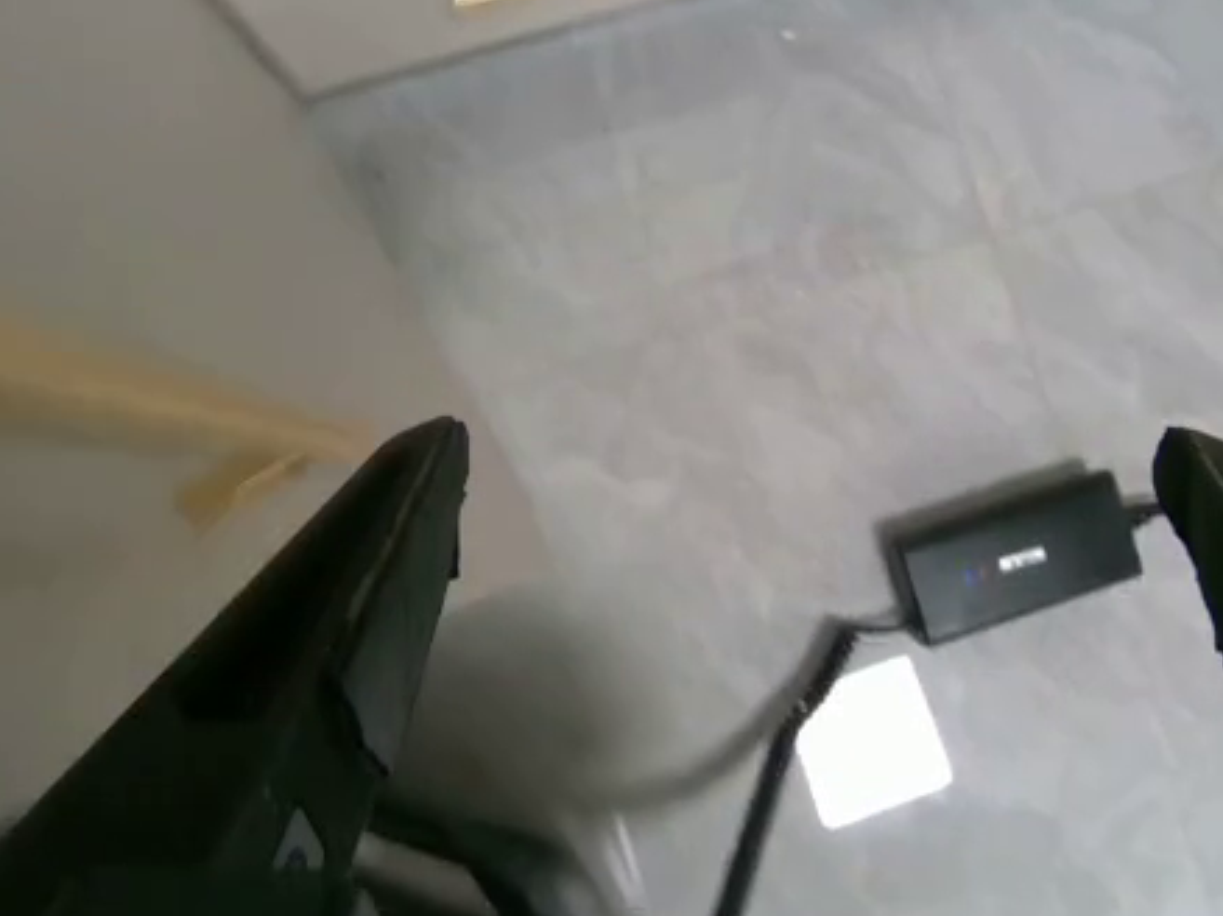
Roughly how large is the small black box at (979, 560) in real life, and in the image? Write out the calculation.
Actual size ≈ 21.2 cm
Edges: (896, 589), (1126, 510)
Apparent size = √((1126 - 896)² + (589 - 510)²) = 243 px
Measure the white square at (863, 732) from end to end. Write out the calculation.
Actual size ≈ 12.3 cm
Edges: (844, 675), (890, 807)
Apparent size = √((890 - 844)² + (807 - 675)²) = 140 px
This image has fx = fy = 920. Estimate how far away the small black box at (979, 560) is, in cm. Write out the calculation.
Depth = focal length · actual size / apparent size = 920 · 21.2 / 243 = 80.3 cm
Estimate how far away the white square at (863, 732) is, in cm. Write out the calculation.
Depth = focal length · actual size / apparent size = 920 · 12.3 / 140 = 80.8 cm
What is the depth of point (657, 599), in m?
0.785
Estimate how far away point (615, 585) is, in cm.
78.2
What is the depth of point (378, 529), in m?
0.109
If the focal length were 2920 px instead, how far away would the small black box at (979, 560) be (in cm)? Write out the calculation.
Depth = focal length · actual size / apparent size = 2920 · 21.2 / 243 = 254.7 cm
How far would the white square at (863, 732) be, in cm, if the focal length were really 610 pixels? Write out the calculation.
Depth = focal length · actual size / apparent size = 610 · 12.3 / 140 = 53.6 cm
